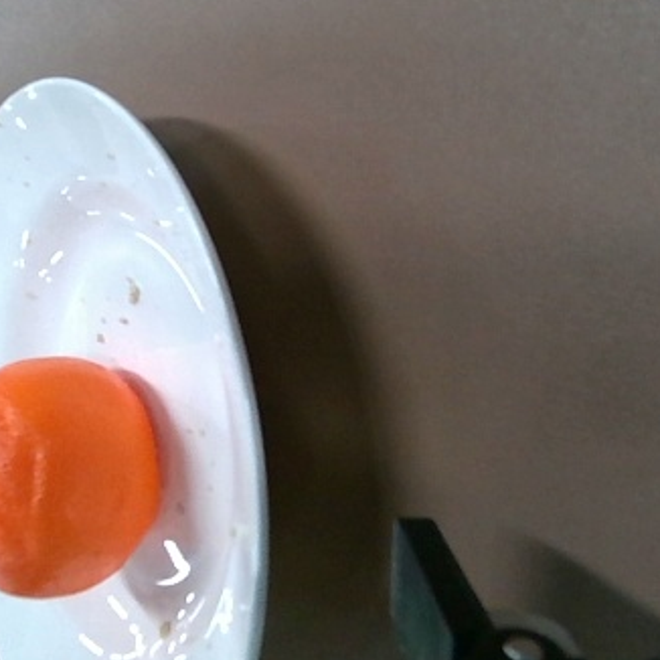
- Along the approach direction, how far must the gripper still advance to reach the orange located at (51, 452)? A rough figure will do. Spell it out.
- six centimetres
- Along the approach direction, how far must the gripper still advance to reach the plate located at (79, 250)? A rough figure will do. Spell it out.
- fourteen centimetres
- What's the left-right and up-down distance between where the gripper is pointing and the plate located at (79, 250)? A rough figure will do. Spell it out.
- left four centimetres, up four centimetres
- Tell me whether the orange located at (51, 452) is left or right of the end effector.
- left
